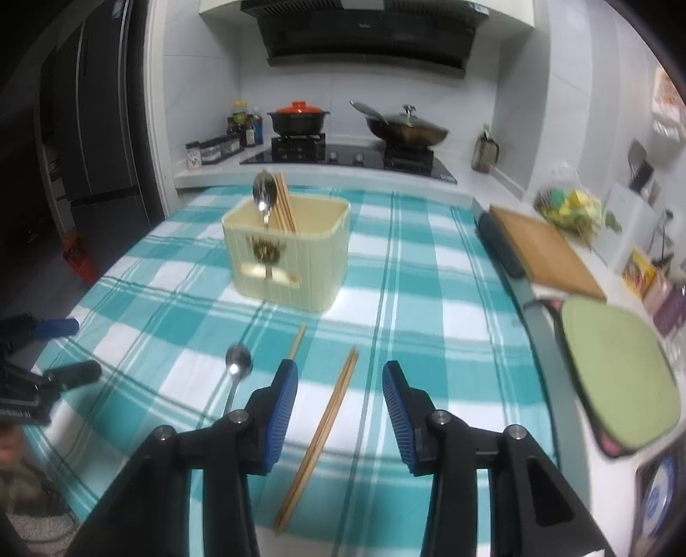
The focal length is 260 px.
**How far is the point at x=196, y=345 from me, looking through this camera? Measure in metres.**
It's about 0.319 m away.

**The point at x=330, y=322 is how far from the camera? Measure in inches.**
The camera is 14.3 in from the point at x=330, y=322.

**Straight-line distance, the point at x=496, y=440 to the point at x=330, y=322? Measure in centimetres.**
It comes to 30.3 cm.

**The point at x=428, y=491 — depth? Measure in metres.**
Close to 0.196 m.

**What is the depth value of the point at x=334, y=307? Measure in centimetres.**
Its depth is about 38.4 cm.

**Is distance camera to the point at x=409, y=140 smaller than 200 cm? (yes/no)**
Yes.

